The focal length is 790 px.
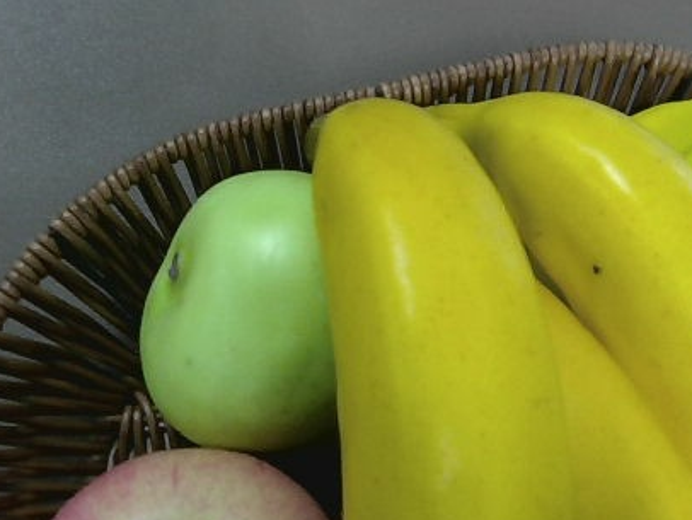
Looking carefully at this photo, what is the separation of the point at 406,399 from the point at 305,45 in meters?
0.185

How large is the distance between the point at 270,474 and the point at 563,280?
7.8 centimetres

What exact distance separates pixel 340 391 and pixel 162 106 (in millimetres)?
160

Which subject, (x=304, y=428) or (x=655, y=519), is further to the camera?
(x=304, y=428)

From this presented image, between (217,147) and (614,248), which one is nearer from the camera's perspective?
(614,248)

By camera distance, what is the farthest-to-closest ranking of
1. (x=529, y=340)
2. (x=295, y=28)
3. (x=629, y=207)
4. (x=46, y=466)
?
(x=295, y=28), (x=46, y=466), (x=629, y=207), (x=529, y=340)

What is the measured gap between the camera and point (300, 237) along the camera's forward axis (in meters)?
0.182

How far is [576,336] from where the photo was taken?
0.151m

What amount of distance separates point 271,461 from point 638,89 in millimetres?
162

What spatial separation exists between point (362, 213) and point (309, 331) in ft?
0.158

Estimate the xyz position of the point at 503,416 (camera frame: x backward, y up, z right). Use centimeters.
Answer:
(-12.1, -2.4, 2.3)

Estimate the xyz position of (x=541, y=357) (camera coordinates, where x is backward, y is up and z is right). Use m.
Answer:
(-0.127, -0.015, 0.031)

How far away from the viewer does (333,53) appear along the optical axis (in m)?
0.280

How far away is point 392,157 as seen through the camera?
144mm

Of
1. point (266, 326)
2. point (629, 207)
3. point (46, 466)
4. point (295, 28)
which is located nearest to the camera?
point (629, 207)

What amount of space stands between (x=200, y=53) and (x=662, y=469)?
0.201 m

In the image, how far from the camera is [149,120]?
0.263 metres

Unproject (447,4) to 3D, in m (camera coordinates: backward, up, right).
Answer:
(-0.292, 0.095, 0.037)

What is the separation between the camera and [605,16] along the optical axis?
30.3 cm

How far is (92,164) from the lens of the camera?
25.6 centimetres

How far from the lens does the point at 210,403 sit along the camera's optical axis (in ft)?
0.597

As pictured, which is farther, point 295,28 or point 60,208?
point 295,28

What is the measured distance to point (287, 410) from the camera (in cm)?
18.3
